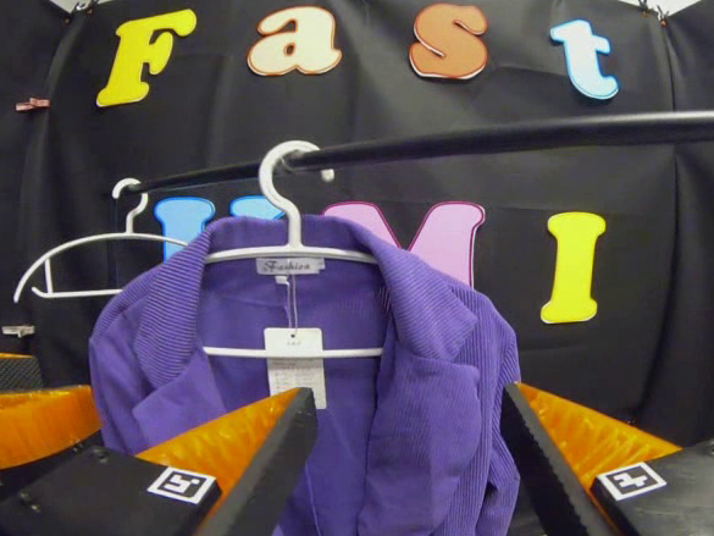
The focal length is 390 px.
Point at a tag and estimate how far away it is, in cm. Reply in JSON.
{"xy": [270, 265], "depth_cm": 29.1}
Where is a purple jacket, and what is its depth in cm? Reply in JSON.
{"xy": [405, 493], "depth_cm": 26.3}
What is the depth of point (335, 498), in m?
0.282
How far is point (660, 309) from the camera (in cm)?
86.6
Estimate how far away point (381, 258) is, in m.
0.292
